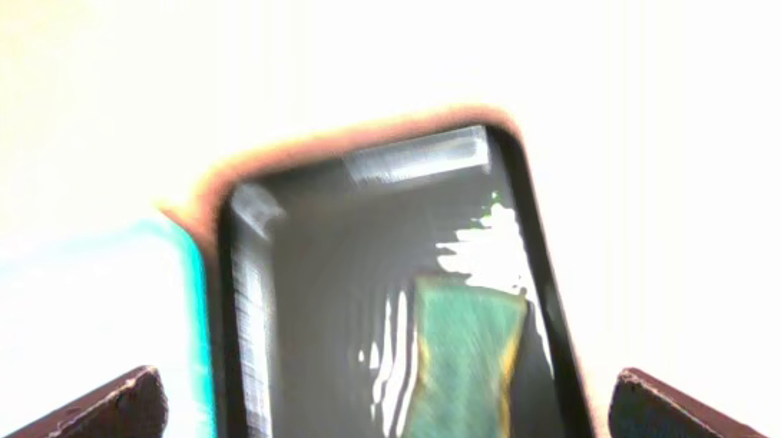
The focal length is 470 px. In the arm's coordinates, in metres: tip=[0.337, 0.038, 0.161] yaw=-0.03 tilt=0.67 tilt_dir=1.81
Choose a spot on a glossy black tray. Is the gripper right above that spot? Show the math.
Glossy black tray: pixel (320, 254)
Spot straight below the gripper: (452, 349)
Gap right in the image ≈ -0.083 m
Gap up in the image ≈ 0.058 m
Image right, in the arm's axes = (cos(yaw), sin(yaw)) = (cos(-0.03), sin(-0.03)) = (1.000, -0.030)
Image up, in the arm's axes = (-sin(yaw), cos(yaw)) = (0.030, 1.000)
Move = gap right × image right + gap up × image up = -0.083 × (1.000, -0.030) + 0.058 × (0.030, 1.000) = (-0.081, 0.060) m
New position = tip + move = (0.337, 0.038) + (-0.081, 0.060) = (0.256, 0.098) m
Distance to move = √((-0.081)² + 0.060²) = 0.101 m
Lined up (within 0.02 m)? 0.101 ≥ 0.02, so no
